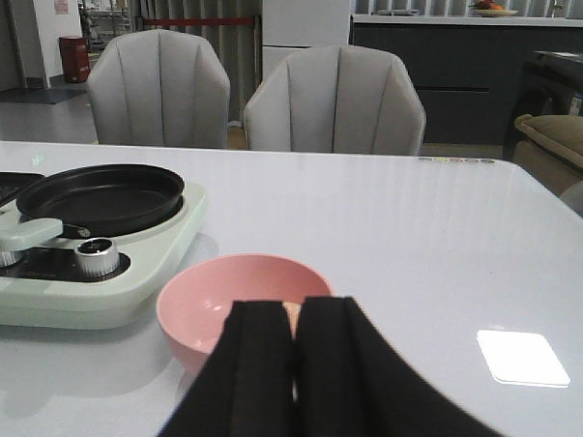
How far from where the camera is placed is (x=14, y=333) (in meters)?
0.406

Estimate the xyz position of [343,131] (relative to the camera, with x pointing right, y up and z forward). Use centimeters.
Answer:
(14.7, 24.6, 133.3)

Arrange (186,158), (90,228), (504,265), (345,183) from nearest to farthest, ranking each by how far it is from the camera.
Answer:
(90,228) → (504,265) → (345,183) → (186,158)

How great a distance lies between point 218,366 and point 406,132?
1.197 meters

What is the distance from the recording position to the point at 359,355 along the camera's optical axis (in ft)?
0.294

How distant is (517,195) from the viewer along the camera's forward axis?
72.8cm

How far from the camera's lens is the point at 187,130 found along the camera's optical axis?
69.70 inches

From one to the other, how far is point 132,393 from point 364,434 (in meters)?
0.317

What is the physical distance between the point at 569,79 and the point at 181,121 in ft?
4.653

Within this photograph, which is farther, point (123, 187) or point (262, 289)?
point (123, 187)

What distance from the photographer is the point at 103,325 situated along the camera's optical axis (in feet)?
1.235

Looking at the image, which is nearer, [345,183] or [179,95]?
[345,183]

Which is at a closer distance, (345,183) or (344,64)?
(345,183)

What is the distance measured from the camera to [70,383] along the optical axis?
0.359 m

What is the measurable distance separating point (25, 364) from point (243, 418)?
37.1cm

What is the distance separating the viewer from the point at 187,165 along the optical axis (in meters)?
0.824

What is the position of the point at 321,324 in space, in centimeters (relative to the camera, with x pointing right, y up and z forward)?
(0.6, -2.3, 10.5)

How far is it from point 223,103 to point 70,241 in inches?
51.62

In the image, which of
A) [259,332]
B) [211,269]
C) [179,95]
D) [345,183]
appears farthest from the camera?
[179,95]

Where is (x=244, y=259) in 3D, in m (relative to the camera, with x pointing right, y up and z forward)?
(-0.041, -0.036, 0.414)

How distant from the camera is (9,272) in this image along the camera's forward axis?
0.382 m

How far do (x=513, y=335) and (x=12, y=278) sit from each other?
1.379 feet

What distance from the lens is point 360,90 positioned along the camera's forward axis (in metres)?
1.299
